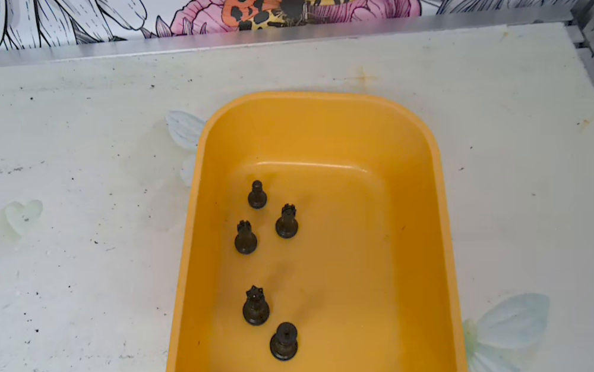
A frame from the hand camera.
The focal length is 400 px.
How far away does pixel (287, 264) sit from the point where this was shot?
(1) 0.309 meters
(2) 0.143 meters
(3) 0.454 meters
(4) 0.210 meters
(1)
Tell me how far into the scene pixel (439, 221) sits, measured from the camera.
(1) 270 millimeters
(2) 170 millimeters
(1)
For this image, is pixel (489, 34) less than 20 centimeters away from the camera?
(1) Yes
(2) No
(2)
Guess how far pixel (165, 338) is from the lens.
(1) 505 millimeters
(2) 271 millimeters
(2)
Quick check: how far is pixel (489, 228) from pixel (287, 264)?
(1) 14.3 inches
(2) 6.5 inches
(2)
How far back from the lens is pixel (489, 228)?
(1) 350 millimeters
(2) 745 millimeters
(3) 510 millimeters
(1)
